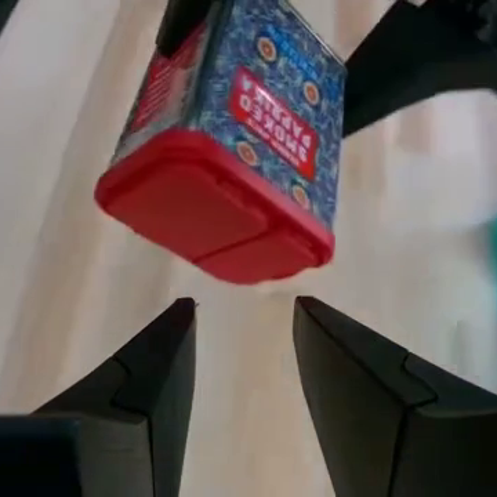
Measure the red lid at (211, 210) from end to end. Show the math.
Real size ≈ 6.1 cm
Edges: (130, 156), (301, 270)
Size in pixels = sqrt((301 - 130)^2 + (270 - 156)^2) = 206 px
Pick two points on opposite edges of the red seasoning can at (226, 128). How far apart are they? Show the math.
Real size ≈ 6.9 cm
Edges: (139, 90), (337, 176)
Size in pixels = sqrt((337 - 139)^2 + (176 - 90)^2) = 216 px
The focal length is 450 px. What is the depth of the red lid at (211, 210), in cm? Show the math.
Distance = focal length * real size / size in pixels = 450 * 6.1 / 206 = 13.3 cm
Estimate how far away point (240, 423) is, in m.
0.220
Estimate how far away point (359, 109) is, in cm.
17.2
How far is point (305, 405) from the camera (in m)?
0.231
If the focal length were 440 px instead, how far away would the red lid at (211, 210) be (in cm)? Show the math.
Distance = focal length * real size / size in pixels = 440 * 6.1 / 206 = 13.0 cm
